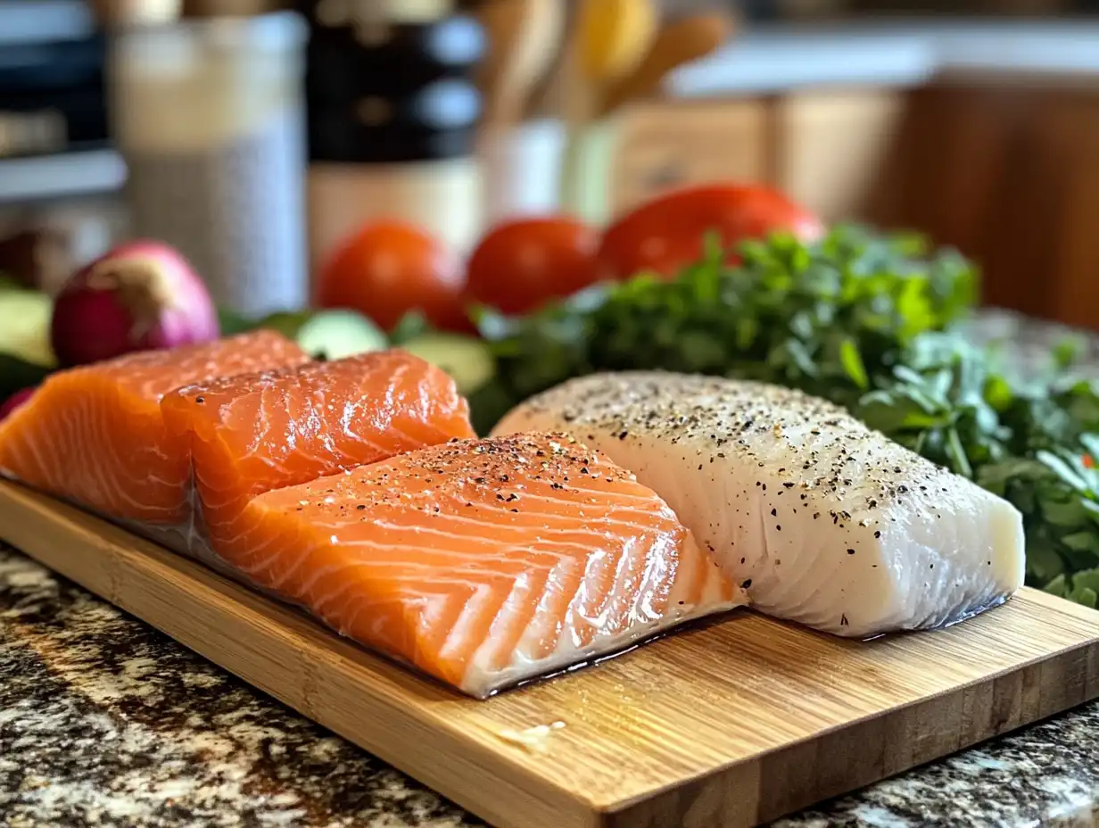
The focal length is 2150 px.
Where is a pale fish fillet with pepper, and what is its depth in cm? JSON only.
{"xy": [797, 500], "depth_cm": 59.3}
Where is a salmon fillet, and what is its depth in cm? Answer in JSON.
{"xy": [482, 558], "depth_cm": 57.0}
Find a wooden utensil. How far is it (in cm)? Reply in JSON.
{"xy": [668, 56], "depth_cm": 95.6}
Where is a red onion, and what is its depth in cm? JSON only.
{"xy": [132, 304], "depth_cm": 75.5}
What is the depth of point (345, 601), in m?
0.568
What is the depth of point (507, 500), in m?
0.589
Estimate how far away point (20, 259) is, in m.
0.856
